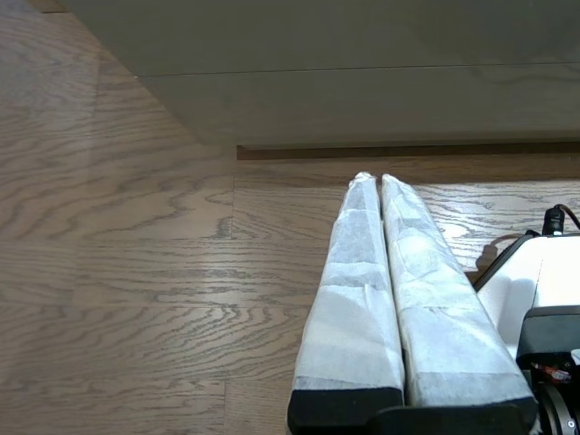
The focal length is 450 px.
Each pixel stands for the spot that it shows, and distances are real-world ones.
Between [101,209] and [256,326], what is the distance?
391 mm

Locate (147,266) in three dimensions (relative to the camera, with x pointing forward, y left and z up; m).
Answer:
(0.896, 0.271, -0.094)

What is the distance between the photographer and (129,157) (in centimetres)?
94.5

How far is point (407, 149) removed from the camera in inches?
33.97

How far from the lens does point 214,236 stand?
2.906 feet

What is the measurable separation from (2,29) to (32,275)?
22.59 inches

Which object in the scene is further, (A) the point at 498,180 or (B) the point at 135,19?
(A) the point at 498,180

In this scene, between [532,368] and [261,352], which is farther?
[261,352]

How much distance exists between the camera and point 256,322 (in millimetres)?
843

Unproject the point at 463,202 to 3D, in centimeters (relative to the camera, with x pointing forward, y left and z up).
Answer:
(83.3, -33.3, 2.9)

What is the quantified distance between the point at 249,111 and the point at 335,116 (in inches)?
5.12

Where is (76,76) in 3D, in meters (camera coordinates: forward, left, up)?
(1.005, 0.452, 0.302)

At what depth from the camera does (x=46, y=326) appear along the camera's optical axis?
0.907 metres

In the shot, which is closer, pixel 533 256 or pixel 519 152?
pixel 533 256

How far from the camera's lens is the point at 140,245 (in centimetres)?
90.6

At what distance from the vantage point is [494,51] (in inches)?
19.77

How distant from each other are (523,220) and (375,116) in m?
0.376

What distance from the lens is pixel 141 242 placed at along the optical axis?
0.907m

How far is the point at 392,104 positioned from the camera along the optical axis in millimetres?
639

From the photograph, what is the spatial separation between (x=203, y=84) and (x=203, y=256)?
1.253 feet

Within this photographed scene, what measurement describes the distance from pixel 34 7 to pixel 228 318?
0.823m
